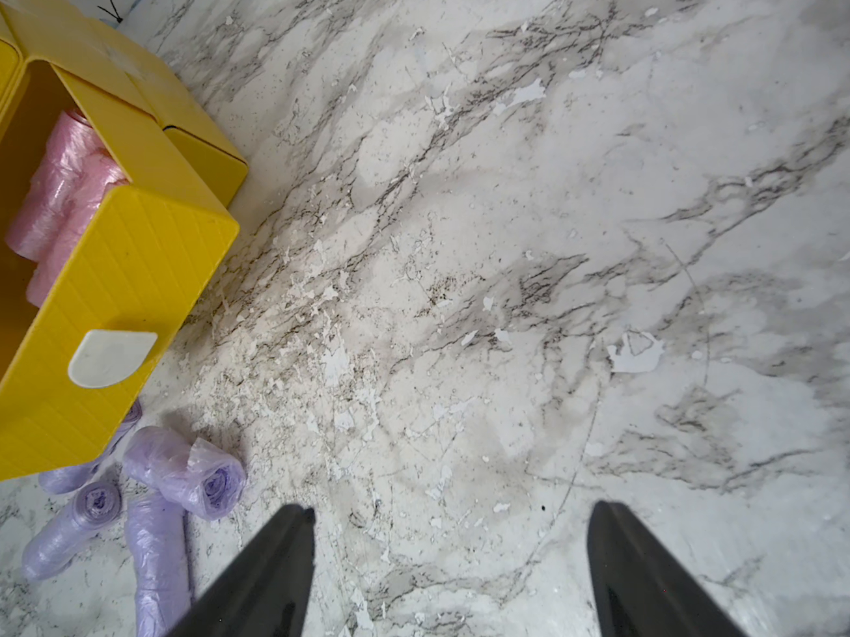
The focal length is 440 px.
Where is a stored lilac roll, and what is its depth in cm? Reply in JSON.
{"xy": [95, 507], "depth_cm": 36.4}
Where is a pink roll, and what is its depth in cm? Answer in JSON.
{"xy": [73, 141], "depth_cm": 28.1}
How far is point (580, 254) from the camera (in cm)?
23.6
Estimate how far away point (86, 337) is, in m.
0.217
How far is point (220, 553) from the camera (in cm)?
31.9
